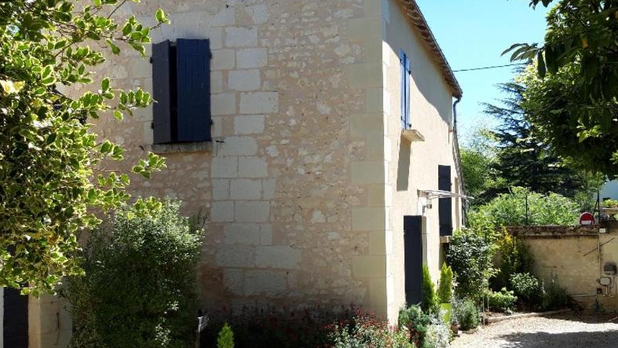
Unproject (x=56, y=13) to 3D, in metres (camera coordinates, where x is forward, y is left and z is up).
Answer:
(2.67, 1.11, 0.70)

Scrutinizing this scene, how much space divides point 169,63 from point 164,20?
5.40m

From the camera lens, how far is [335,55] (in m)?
7.84

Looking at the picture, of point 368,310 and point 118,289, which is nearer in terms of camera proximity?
point 118,289

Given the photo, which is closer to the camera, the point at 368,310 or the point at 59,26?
the point at 59,26

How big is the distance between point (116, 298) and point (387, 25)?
196 inches

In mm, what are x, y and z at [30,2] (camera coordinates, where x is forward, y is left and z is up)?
(2738, 1250, 767)

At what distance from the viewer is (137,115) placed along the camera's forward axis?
8.58 metres

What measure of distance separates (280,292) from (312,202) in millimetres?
1308

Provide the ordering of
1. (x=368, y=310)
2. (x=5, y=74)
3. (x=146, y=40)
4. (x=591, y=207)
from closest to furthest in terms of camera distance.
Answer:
(x=5, y=74) → (x=146, y=40) → (x=368, y=310) → (x=591, y=207)

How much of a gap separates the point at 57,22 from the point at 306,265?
17.6 feet

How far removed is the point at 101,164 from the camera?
8418 mm

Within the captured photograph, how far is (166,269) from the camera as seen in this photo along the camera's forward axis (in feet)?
20.7

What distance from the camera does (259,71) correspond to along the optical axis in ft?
26.7

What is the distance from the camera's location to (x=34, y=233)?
8.74 ft

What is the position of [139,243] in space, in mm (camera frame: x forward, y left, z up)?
(6206, 1793, -742)

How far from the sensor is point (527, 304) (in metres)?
13.2

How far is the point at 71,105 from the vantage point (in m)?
2.89

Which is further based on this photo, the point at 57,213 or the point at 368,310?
the point at 368,310

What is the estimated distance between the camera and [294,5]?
8.05 meters

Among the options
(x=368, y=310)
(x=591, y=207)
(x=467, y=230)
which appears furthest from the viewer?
(x=591, y=207)

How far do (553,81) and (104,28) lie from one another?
22.5 feet

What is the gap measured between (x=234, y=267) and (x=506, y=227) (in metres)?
8.67
